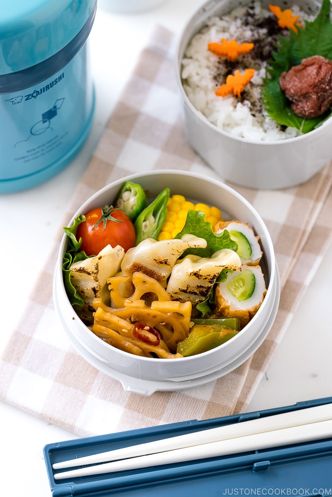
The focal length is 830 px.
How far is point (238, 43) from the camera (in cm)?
52.5
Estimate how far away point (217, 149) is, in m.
0.497
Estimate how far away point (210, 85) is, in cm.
51.3
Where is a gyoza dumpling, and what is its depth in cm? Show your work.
Position in the image: (159, 256)
Edge pixels: (121, 269), (205, 240)
Size in pixels = √((205 - 121)² + (269 - 240)²) = 89 px
Real size ≈ 4.8 cm
Distance = focal length · real size / size in pixels = 830 · 4.8 / 89 = 44.8 cm
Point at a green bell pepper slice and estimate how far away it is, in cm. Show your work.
Position in the image: (204, 338)
Edge pixels: (176, 350), (234, 329)
Size in pixels = √((234 - 176)² + (350 - 329)²) = 62 px
Real size ≈ 3.2 cm
Distance = focal length · real size / size in pixels = 830 · 3.2 / 62 = 42.8 cm
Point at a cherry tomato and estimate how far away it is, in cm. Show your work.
Position in the image: (105, 230)
Edge pixels: (76, 235), (133, 225)
Size in pixels = √((133 - 76)² + (235 - 225)²) = 58 px
Real size ≈ 3.2 cm
Distance = focal length · real size / size in pixels = 830 · 3.2 / 58 = 45.8 cm
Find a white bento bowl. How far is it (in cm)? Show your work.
Position in the image: (180, 367)
Edge pixels: (137, 392), (222, 184)
Size in pixels = √((222 - 137)² + (392 - 184)²) = 225 px
Real size ≈ 12.2 cm
Distance = focal length · real size / size in pixels = 830 · 12.2 / 225 = 45.0 cm
